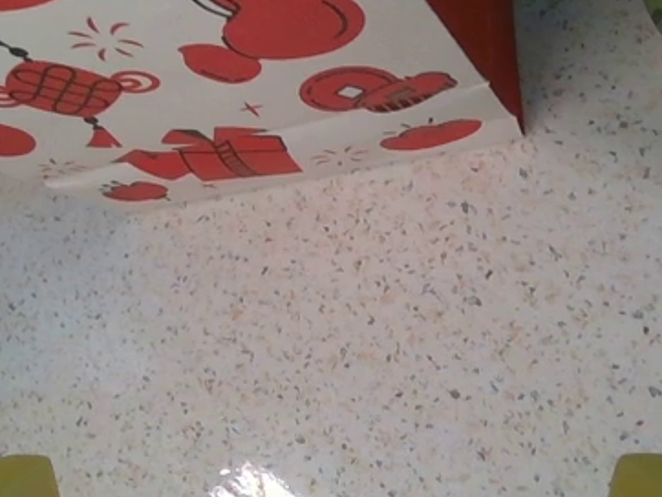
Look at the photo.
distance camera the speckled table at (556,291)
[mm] 268mm
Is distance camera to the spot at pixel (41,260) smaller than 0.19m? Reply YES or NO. NO
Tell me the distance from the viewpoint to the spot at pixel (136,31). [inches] 7.9in
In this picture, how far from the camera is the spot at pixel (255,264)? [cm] 33.3cm
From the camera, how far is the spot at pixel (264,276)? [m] 0.329m
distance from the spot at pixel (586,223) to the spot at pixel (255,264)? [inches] 5.8in
